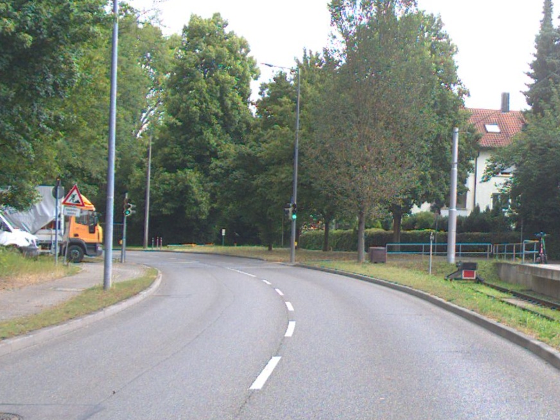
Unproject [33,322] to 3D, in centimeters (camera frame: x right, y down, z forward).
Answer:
(-386, 169, 1692)

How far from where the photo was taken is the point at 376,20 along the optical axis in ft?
165

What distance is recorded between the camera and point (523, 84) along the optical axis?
66228mm

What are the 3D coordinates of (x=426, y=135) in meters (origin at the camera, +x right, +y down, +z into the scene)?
(6.86, -3.33, 48.50)

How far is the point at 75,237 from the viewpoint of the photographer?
52.6 meters

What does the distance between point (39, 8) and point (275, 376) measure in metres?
11.2

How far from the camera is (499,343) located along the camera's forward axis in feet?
50.8

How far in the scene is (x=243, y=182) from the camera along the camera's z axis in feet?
217

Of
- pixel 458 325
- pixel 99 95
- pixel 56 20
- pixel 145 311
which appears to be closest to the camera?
pixel 458 325

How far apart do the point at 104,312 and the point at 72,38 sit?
5.32 m

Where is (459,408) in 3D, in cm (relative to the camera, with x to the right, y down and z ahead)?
(166, 176, 952)

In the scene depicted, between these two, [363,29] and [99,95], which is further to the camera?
[363,29]

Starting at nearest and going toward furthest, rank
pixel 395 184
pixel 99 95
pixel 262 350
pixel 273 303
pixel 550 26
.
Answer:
1. pixel 262 350
2. pixel 273 303
3. pixel 99 95
4. pixel 395 184
5. pixel 550 26

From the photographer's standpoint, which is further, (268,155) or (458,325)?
(268,155)

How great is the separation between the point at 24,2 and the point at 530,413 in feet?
50.0

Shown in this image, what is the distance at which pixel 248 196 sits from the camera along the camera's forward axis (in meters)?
67.8

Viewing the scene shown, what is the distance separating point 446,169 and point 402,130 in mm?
11496

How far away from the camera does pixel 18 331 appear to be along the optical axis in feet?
50.1

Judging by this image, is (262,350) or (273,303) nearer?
(262,350)

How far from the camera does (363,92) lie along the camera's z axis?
49.1 metres

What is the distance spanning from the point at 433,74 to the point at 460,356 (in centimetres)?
3626

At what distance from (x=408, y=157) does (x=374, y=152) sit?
2.66m

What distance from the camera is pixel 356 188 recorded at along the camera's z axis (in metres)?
51.2
